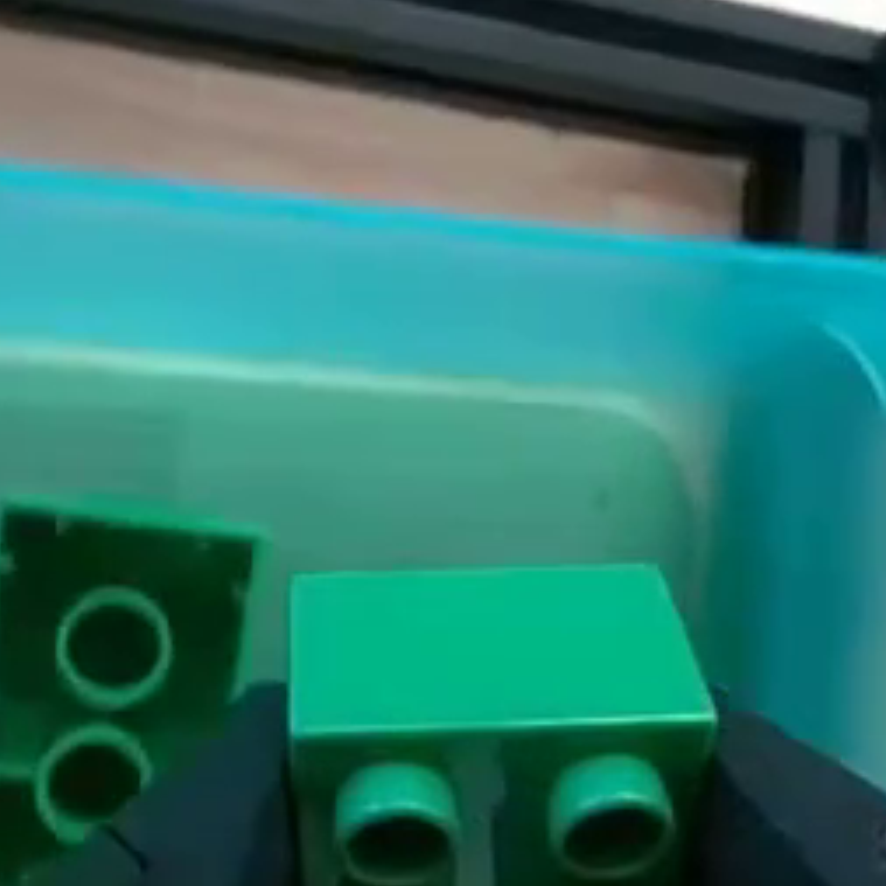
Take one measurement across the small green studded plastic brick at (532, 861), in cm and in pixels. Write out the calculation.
Actual size: about 3.0 cm
Edge pixels: (302, 861), (681, 861)
Size in pixels = 681 - 302 = 379 px
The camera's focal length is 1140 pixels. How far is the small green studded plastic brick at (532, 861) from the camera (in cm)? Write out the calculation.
Depth = focal length * actual size / size in pixels = 1140 * 3.0 / 379 = 9.0 cm
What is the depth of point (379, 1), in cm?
18.7
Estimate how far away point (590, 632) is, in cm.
9.4
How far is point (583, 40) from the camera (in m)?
0.191
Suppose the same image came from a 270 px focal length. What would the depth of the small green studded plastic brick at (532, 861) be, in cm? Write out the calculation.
Depth = focal length * actual size / size in pixels = 270 * 3.0 / 379 = 2.1 cm
